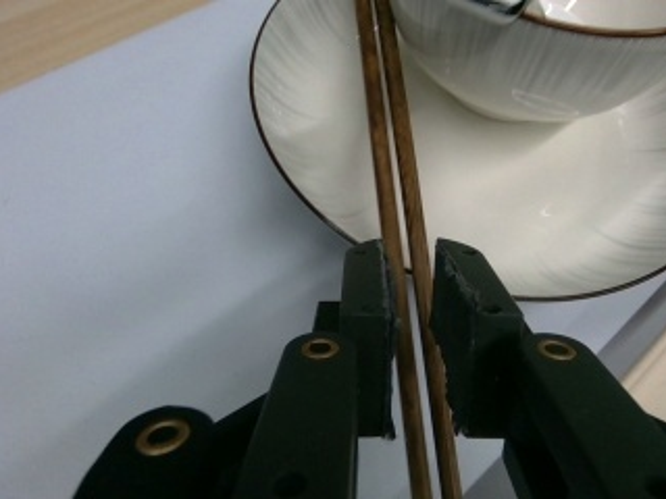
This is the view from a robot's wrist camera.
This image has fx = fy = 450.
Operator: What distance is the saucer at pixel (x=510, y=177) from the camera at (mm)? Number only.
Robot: 173
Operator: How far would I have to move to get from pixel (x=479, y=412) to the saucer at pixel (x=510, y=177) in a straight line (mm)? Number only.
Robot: 121
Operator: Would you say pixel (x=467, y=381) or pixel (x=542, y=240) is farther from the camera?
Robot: pixel (x=542, y=240)
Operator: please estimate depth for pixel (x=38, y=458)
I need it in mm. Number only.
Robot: 138
